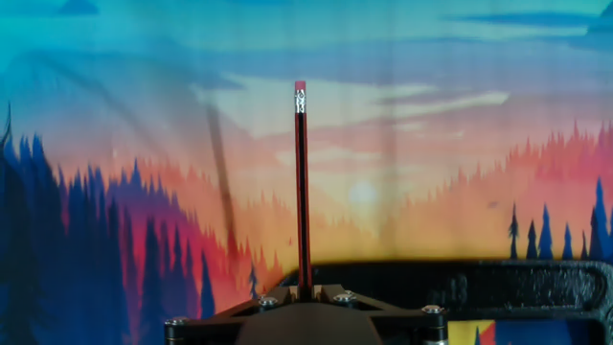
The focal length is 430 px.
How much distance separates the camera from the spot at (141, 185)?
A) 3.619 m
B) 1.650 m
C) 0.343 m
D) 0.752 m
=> C
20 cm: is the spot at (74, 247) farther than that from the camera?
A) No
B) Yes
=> B
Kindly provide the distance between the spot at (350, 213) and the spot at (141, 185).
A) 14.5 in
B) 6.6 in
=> B
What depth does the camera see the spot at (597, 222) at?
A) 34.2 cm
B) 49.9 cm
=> A
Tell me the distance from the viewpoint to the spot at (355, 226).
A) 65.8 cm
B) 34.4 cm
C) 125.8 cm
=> B
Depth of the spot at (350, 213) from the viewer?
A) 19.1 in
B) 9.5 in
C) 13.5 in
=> C
